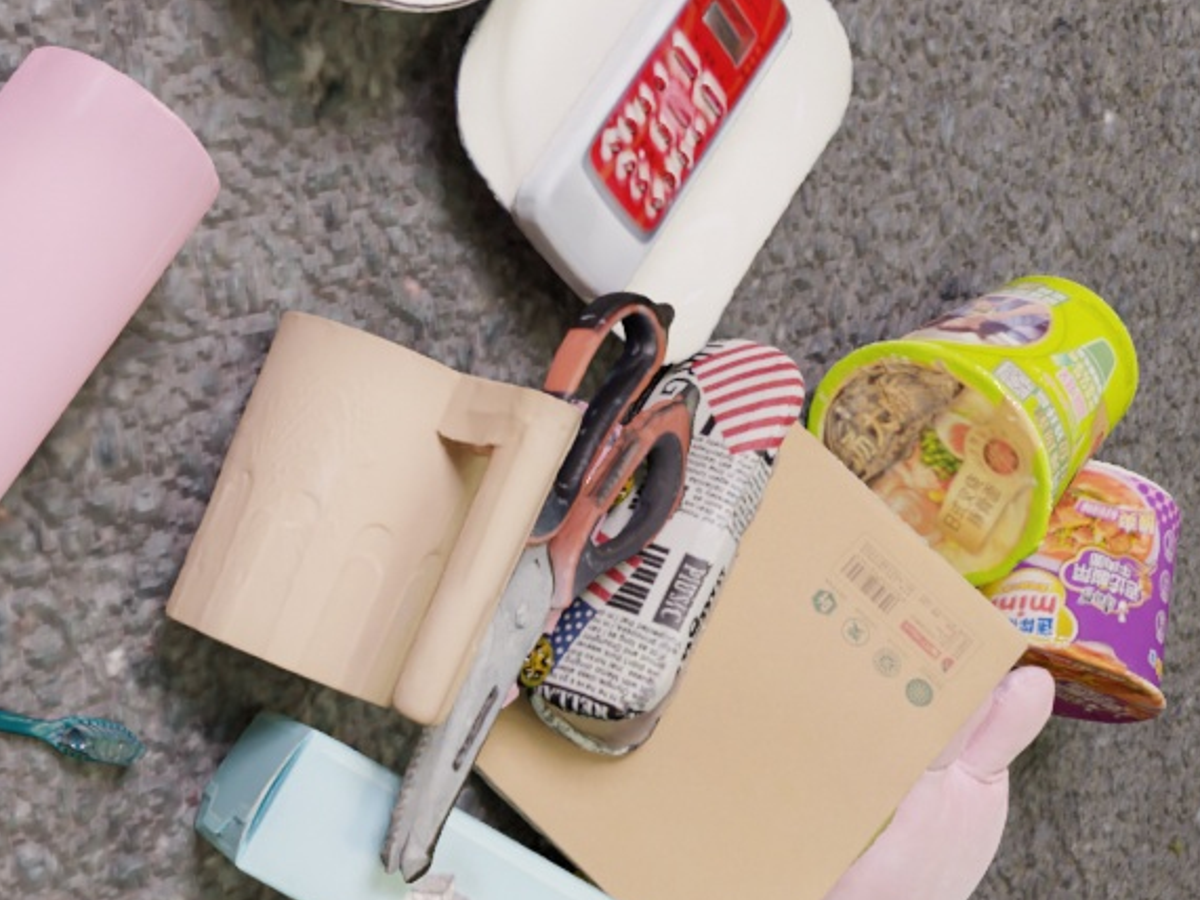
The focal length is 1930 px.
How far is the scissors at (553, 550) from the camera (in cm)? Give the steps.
Edges: (628, 293), (419, 878)
Physical size across the view ~ 20.5 cm
Apparent size = sqrt((628 - 419)**2 + (878 - 293)**2) = 621 px
Depth = focal length * physical size / apparent size = 1930 * 20.5 / 621 = 63.7 cm
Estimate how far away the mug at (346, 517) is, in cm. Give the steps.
Edges: (435, 360), (304, 677)
Physical size across the view ~ 10.7 cm
Apparent size = sqrt((435 - 304)**2 + (677 - 360)**2) = 343 px
Depth = focal length * physical size / apparent size = 1930 * 10.7 / 343 = 60.2 cm
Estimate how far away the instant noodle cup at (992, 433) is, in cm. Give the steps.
Edges: (1094, 291), (889, 507)
Physical size across the view ~ 12.8 cm
Apparent size = sqrt((1094 - 889)**2 + (507 - 291)**2) = 298 px
Depth = focal length * physical size / apparent size = 1930 * 12.8 / 298 = 82.9 cm
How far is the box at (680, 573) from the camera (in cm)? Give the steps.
Edges: (758, 343), (572, 743)
Physical size across the view ~ 16.3 cm
Apparent size = sqrt((758 - 572)**2 + (743 - 343)**2) = 441 px
Depth = focal length * physical size / apparent size = 1930 * 16.3 / 441 = 71.3 cm
